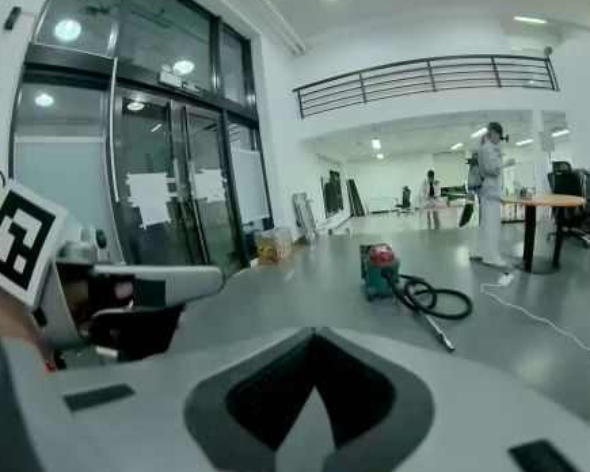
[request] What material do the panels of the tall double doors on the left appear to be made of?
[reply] The door panels appear to be made of glass.
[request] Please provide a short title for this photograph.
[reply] Vacuum cleaner in a spacious hall
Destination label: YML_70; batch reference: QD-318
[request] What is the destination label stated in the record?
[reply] YML_70
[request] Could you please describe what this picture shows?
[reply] A wide-angle view from a gripper shows a bright indoor hall with a vacuum cleaner on a grey floor, dark-framed glass doors on the left, and people and a round table on the right.
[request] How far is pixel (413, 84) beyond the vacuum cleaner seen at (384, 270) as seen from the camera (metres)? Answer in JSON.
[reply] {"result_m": 1.68}
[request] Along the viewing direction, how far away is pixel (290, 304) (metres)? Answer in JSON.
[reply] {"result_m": 1.94}
